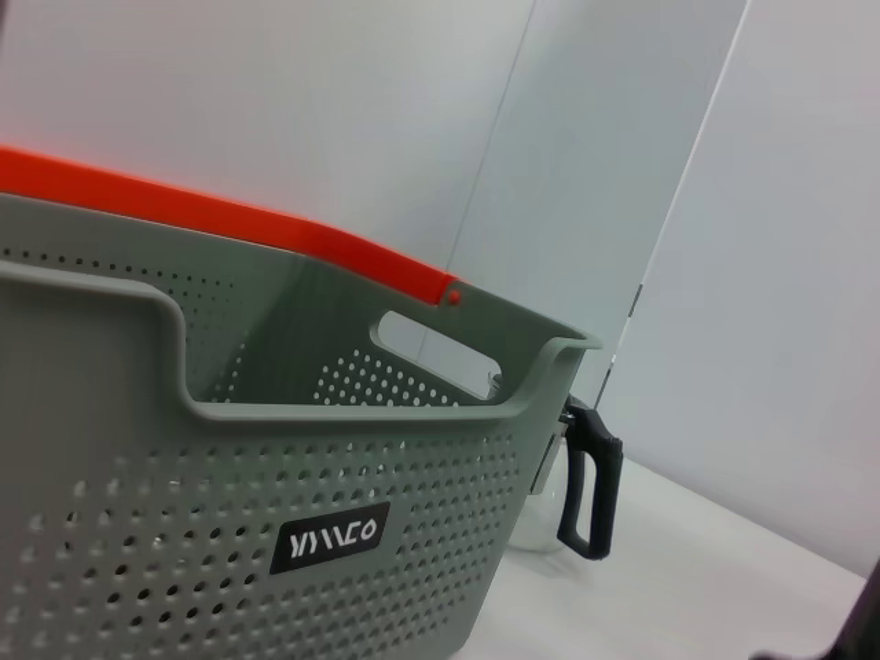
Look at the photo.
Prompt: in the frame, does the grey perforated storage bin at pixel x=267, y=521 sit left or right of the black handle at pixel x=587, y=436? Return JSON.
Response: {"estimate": "left"}

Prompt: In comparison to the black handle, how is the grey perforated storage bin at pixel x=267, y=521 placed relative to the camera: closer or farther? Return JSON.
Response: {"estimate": "closer"}

